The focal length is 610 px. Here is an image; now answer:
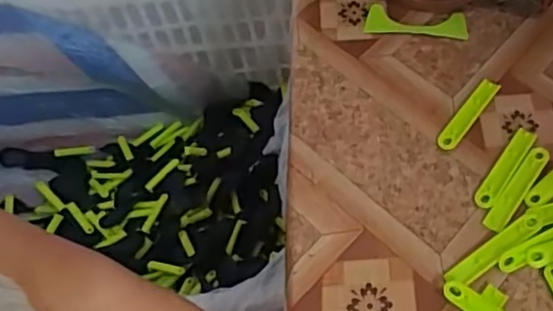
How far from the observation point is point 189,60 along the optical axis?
49.65 inches

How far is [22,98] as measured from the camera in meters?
1.408

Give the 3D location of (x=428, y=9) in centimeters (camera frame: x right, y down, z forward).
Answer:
(13.3, -12.8, 52.3)

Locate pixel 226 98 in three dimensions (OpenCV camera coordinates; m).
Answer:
(-0.096, -0.119, 1.321)

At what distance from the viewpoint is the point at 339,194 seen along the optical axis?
16.80 inches

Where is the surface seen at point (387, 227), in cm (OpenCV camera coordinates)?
(7.5, 4.9, 40.6)

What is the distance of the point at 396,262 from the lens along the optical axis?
1.283 feet

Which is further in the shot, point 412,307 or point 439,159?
point 439,159

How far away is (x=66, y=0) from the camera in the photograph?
3.901ft

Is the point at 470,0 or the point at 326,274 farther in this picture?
the point at 470,0

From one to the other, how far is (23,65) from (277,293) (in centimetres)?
78.2

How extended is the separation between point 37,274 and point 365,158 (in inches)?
8.72

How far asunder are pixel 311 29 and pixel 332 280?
23.3cm

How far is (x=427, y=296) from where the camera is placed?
1.218ft

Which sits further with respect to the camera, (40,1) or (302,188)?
(40,1)

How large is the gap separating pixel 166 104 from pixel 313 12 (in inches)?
33.25

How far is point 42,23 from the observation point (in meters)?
1.155

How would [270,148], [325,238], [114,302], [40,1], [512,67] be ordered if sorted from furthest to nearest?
[40,1] > [270,148] > [512,67] > [325,238] > [114,302]

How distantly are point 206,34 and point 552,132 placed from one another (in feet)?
2.871

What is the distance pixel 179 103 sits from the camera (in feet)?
4.354

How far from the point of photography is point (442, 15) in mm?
518

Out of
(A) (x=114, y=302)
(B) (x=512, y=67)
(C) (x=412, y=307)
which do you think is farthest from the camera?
(B) (x=512, y=67)

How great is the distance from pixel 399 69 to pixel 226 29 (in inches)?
29.39
